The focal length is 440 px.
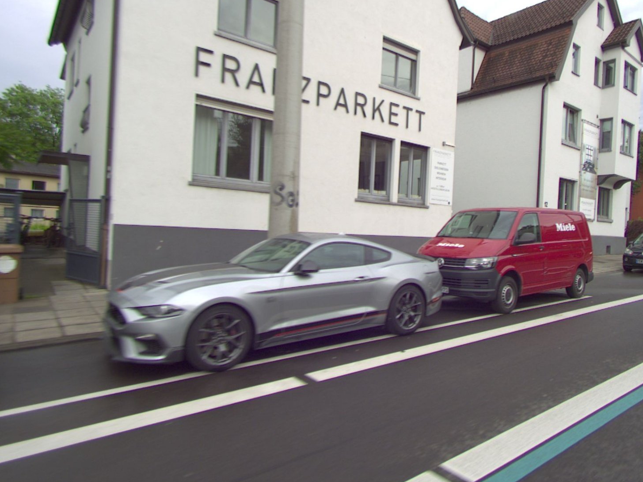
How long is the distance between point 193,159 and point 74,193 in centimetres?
373

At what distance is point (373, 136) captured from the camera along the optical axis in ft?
40.6

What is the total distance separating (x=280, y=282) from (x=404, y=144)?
365 inches

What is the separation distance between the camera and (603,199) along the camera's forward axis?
2128 cm

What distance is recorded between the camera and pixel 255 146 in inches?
408

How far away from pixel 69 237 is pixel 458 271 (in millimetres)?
7905

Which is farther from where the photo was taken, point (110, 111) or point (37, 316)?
point (110, 111)

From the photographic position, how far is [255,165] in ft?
34.0

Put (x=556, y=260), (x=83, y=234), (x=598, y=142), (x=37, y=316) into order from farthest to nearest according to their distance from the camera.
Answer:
(x=598, y=142), (x=83, y=234), (x=556, y=260), (x=37, y=316)

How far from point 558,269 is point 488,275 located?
2342mm

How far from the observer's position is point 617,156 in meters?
19.8

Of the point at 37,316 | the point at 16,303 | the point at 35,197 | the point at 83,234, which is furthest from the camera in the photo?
the point at 35,197

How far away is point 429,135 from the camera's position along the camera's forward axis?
1347 centimetres

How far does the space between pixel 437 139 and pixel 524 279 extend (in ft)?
22.7

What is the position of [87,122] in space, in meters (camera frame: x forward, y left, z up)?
(11.80, 6.09, 3.01)

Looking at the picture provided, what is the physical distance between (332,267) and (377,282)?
2.43 ft

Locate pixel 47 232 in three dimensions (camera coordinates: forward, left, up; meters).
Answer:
(16.59, 9.93, 0.32)

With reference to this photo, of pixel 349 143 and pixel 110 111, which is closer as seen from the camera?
pixel 110 111

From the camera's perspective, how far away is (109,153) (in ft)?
29.0

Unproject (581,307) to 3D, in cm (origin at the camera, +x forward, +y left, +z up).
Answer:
(806, -493, -121)

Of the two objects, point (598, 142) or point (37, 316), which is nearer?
point (37, 316)

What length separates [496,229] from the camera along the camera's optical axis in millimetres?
8141

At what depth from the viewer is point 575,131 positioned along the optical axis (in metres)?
19.6
